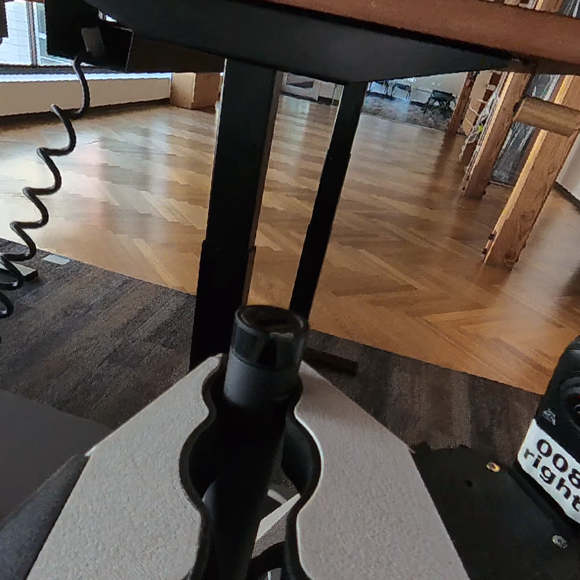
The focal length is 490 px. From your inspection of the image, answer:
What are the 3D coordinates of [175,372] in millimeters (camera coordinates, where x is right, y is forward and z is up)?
(-407, 1694, -318)

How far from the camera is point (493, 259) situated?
3.63 m

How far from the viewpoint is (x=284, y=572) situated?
0.230ft

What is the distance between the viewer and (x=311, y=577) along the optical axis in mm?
63

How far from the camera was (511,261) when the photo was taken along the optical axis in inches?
141.74

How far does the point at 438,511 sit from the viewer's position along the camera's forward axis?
0.08 m

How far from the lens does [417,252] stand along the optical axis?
11.640 ft

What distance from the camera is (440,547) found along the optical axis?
70mm

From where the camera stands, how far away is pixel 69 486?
0.08 meters

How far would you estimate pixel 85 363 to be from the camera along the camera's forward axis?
163.3cm
